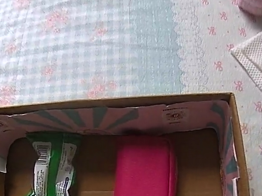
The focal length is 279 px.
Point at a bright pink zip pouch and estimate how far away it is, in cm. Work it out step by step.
Location: (145, 179)
Endpoints: (115, 178), (176, 183)
Apparent size = √((176 − 115)² + (183 − 178)²) = 61 px
True size ≈ 6.7 cm
Distance from the camera = focal length × true size ÷ apparent size = 279 × 6.7 ÷ 61 = 30.6 cm
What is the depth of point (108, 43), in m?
0.387
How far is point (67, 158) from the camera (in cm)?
32.5
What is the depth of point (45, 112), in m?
0.285
